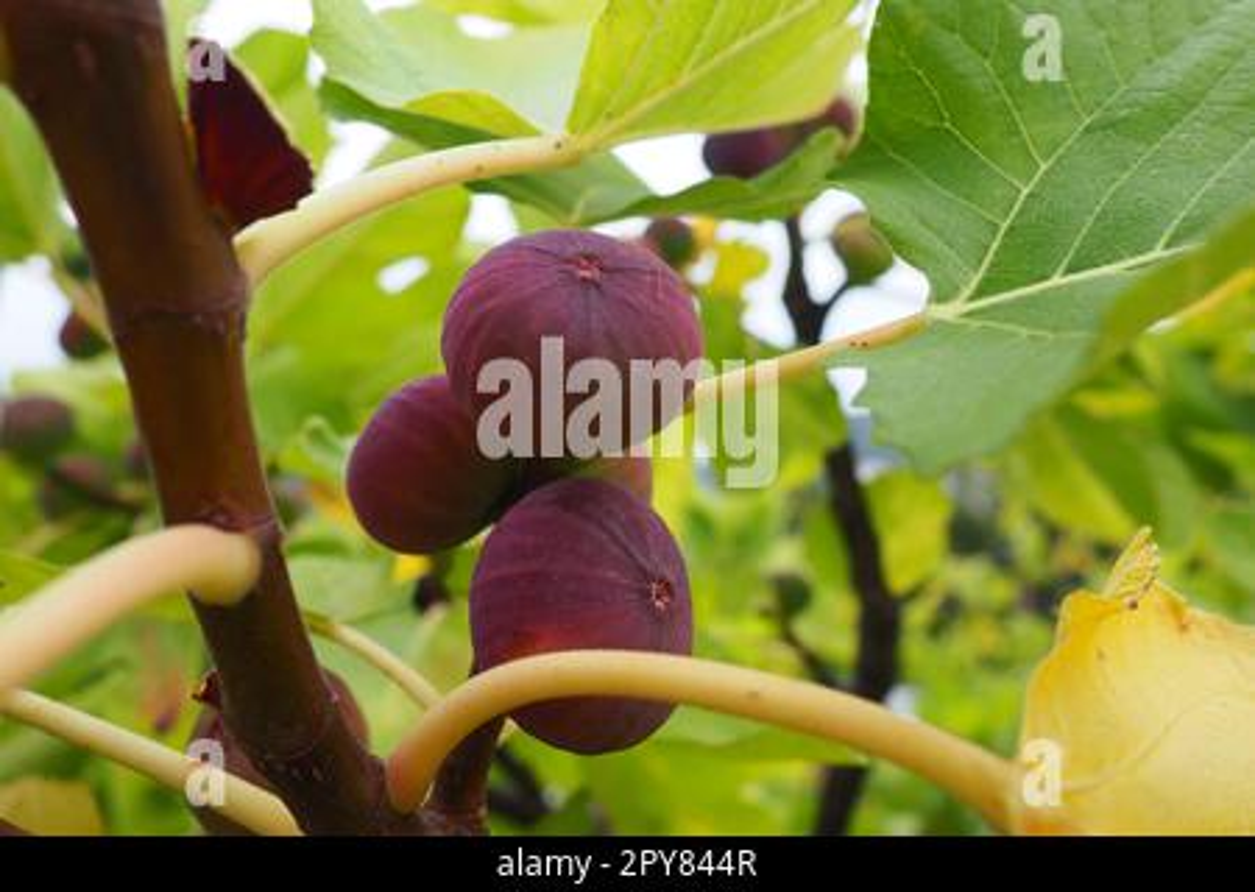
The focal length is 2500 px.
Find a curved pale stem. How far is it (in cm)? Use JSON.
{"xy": [701, 689], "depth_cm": 39.4}
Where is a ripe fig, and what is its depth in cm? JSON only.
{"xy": [581, 603], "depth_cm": 45.0}
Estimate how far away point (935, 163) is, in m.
0.511
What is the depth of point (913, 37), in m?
0.507
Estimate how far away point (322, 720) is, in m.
0.430
